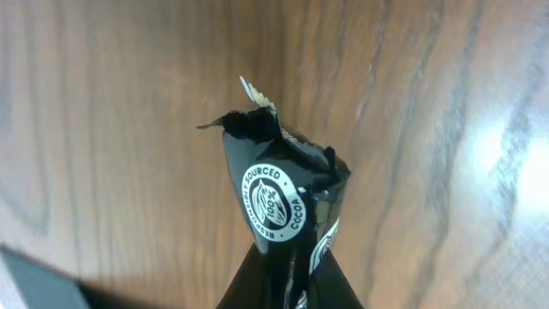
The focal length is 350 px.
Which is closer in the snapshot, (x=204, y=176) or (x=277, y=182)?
(x=277, y=182)

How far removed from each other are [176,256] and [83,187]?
0.069 meters

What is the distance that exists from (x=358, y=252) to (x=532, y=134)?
87 millimetres

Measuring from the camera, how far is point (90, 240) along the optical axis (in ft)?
0.797

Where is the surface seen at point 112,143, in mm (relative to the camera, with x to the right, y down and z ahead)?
(-82, -6, 178)

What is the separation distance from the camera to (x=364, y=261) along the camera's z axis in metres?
0.164

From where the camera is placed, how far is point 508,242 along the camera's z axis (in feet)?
0.430

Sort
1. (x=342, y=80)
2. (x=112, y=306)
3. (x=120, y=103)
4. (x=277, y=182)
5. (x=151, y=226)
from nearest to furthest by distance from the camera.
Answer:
(x=277, y=182), (x=342, y=80), (x=120, y=103), (x=151, y=226), (x=112, y=306)

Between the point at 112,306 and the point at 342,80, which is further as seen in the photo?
the point at 112,306

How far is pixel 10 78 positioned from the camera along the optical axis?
17.7cm

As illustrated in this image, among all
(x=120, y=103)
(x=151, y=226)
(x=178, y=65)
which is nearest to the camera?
(x=178, y=65)

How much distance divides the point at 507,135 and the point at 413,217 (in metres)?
0.048

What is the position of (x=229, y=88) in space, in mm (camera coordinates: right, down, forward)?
(-18, -26, 135)

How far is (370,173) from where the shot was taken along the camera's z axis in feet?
0.443

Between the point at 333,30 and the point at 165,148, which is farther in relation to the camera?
the point at 165,148

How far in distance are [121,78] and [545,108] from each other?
0.523 feet

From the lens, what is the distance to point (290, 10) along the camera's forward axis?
0.110m

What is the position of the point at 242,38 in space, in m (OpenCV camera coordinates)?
(-0.011, -0.041, 0.122)

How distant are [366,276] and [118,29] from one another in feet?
0.515

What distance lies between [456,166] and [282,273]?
0.081m

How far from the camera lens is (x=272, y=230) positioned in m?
0.073

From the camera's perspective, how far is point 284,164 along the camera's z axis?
71mm

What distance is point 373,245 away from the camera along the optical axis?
0.156 metres
